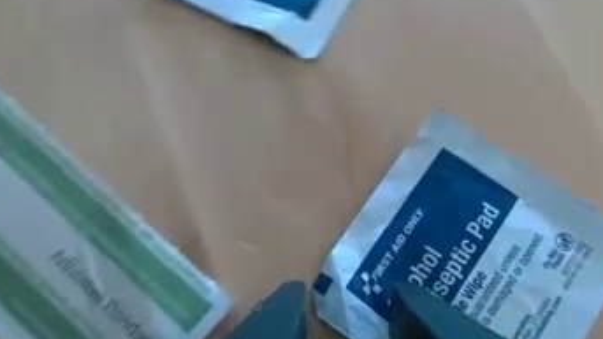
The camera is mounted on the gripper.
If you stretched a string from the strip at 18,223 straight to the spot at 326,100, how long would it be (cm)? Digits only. 7.0
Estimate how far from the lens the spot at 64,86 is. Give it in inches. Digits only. 5.0
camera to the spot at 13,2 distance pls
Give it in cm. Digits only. 13.3
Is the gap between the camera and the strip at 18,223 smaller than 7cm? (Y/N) N
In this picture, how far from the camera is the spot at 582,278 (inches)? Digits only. 4.6
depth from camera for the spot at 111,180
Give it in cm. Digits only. 11.9
